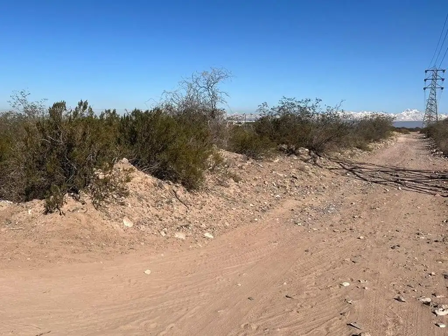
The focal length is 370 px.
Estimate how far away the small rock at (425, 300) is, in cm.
417.2
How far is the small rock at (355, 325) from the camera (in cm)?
367.1
